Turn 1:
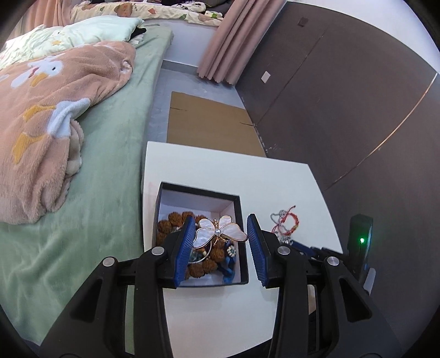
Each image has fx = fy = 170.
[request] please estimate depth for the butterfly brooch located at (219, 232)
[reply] 124 mm
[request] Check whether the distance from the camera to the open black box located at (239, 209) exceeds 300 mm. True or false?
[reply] false
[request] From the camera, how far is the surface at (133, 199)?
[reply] 229 mm
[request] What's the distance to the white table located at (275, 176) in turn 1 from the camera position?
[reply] 380 mm
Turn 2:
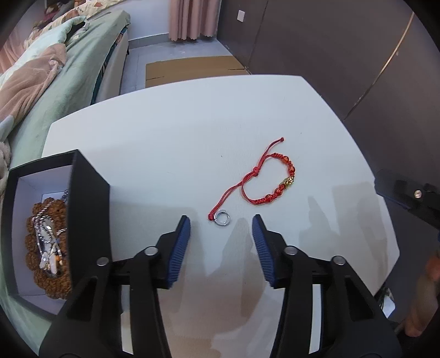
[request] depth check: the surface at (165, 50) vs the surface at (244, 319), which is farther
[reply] the surface at (165, 50)
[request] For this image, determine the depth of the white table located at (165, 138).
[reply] 162 mm
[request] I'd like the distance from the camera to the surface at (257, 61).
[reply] 875 mm
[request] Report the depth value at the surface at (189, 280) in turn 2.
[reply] 111 mm
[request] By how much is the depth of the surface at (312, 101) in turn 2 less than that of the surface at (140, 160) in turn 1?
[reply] 45 mm
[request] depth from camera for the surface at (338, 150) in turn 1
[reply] 683 mm
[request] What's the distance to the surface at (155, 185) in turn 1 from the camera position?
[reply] 247 mm
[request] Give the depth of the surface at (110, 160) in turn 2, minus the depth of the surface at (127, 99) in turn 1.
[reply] -191 mm
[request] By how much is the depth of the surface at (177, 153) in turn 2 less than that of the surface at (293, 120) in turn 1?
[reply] 812 mm
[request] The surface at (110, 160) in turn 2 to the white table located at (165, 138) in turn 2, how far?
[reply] 62 mm
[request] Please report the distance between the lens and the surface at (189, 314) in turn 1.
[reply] 160 mm
